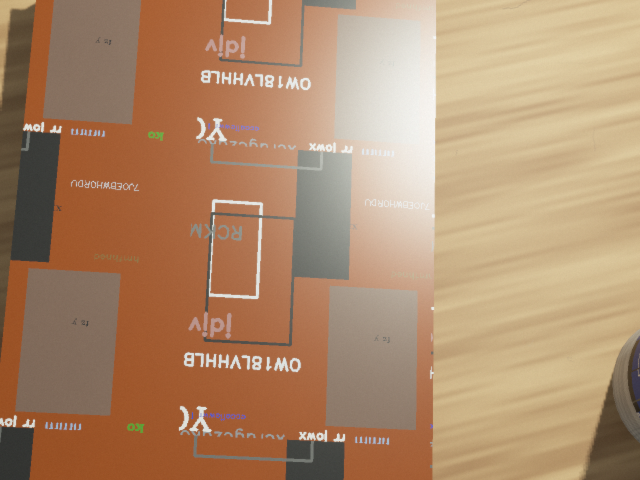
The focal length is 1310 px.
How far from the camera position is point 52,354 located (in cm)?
39.2

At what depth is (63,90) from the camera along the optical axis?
41.5 centimetres

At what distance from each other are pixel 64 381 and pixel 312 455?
77 millimetres

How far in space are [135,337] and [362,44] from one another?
0.400ft

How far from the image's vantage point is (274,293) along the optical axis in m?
0.405

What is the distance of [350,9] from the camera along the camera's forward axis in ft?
1.423

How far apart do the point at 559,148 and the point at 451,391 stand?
95mm

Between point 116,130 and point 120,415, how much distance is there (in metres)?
0.090

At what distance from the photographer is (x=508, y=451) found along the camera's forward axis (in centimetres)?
42.8

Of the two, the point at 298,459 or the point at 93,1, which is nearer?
the point at 298,459

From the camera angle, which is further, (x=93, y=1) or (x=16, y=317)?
(x=93, y=1)

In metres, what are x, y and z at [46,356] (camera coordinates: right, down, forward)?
(-0.082, 0.035, 0.392)

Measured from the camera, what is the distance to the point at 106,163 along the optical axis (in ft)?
1.345

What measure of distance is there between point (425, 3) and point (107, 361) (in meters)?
0.158

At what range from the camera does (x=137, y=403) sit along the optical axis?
1.284ft

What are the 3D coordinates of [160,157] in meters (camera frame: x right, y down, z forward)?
(-0.050, -0.026, 0.412)

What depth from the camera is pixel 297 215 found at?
0.413 metres

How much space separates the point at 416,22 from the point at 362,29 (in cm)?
1.8

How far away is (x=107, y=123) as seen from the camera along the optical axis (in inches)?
16.28

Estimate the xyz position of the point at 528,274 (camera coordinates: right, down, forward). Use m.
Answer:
(0.071, 0.012, 0.445)
